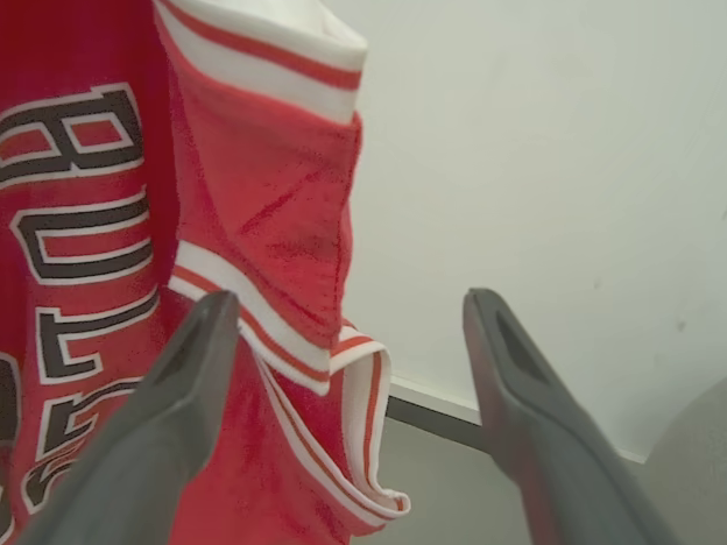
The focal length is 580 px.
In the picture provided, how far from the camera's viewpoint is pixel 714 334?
1.822ft

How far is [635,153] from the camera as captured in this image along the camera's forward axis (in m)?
0.523

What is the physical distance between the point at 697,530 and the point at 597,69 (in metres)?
0.383

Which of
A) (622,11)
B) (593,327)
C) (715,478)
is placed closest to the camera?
(715,478)

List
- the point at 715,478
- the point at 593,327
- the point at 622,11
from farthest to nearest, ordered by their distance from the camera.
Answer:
the point at 593,327 → the point at 622,11 → the point at 715,478

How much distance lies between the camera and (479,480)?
695 millimetres

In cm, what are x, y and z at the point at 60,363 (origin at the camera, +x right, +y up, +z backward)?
(-8.4, -2.6, -15.8)

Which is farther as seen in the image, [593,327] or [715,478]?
[593,327]

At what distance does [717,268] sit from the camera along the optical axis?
53.1cm

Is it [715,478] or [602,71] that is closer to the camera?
[715,478]

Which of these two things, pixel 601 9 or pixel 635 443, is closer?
pixel 601 9

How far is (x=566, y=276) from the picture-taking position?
59.4 centimetres

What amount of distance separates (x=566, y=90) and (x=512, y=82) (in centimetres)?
5.1

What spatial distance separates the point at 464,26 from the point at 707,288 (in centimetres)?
34.4

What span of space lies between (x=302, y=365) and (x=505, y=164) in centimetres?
48.0

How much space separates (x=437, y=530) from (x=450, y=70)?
498 millimetres

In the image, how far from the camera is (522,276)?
2.015 ft

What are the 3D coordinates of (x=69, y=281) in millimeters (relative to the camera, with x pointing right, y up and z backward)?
(-81, -2, -158)

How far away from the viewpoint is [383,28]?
57.2 centimetres

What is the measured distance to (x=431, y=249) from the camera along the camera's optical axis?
64.5 cm

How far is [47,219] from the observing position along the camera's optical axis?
15.1 cm

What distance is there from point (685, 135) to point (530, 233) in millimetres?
166

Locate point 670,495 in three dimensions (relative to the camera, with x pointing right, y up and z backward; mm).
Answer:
(229, -166, -409)
